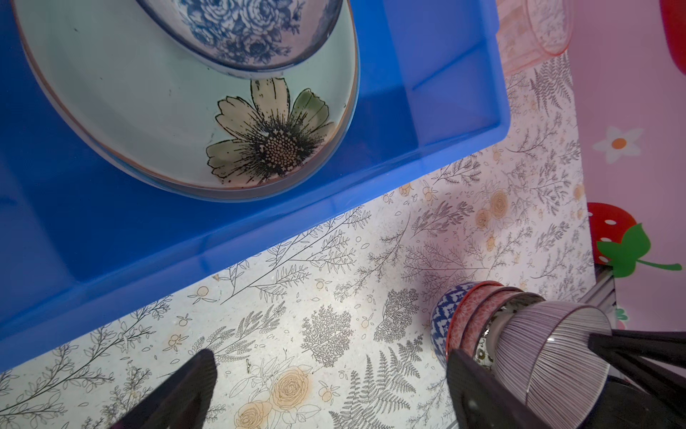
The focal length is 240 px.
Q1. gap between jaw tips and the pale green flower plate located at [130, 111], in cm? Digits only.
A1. 18

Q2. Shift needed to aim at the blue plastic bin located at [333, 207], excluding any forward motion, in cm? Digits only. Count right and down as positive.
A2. +0, -3

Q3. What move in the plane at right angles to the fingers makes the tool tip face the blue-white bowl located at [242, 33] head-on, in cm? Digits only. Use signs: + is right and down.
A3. -6, -12

